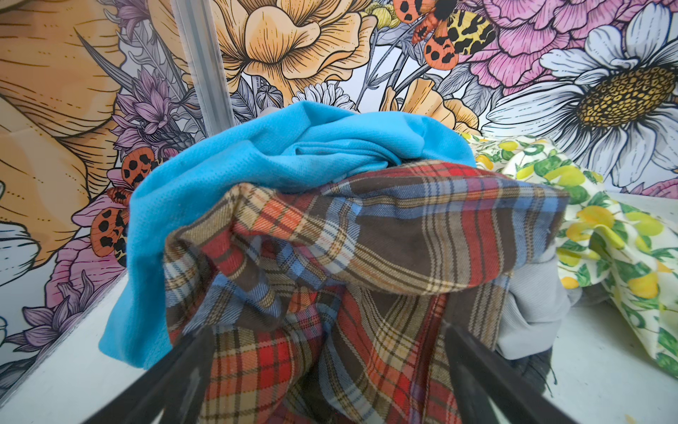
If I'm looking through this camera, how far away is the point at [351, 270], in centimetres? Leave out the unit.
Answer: 11.7
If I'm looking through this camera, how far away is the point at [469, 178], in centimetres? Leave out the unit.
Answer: 13.9
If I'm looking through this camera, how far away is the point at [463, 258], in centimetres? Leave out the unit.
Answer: 13.3
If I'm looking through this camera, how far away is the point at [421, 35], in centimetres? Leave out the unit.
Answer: 34.4
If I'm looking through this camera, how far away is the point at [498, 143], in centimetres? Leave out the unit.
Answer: 30.7
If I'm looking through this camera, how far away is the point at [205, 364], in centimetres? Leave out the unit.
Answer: 8.7
